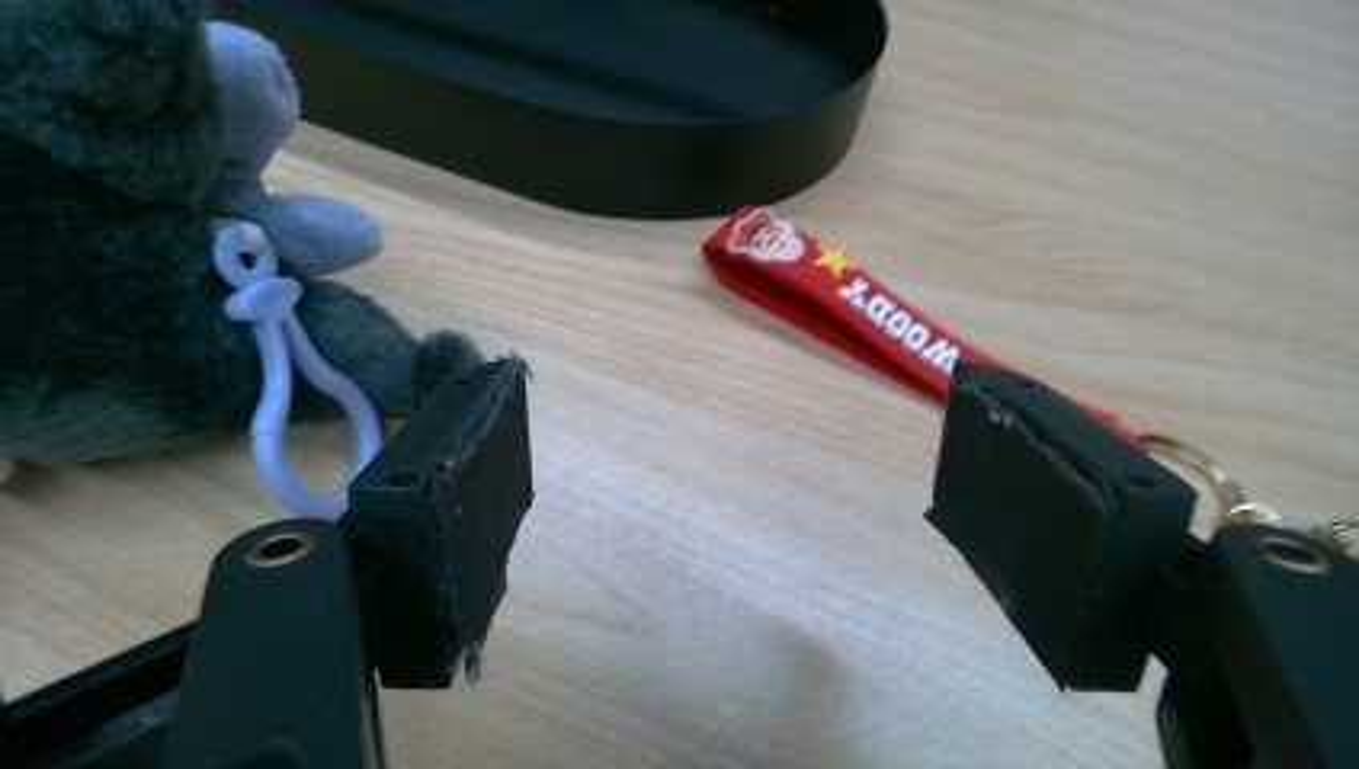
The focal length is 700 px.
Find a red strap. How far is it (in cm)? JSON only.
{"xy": [850, 305], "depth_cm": 16.2}
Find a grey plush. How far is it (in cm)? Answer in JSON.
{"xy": [113, 241], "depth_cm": 9.5}
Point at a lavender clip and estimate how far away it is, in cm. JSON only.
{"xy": [277, 386], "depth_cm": 11.5}
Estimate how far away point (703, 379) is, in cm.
15.8
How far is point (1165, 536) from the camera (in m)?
0.07
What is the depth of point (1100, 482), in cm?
6.8
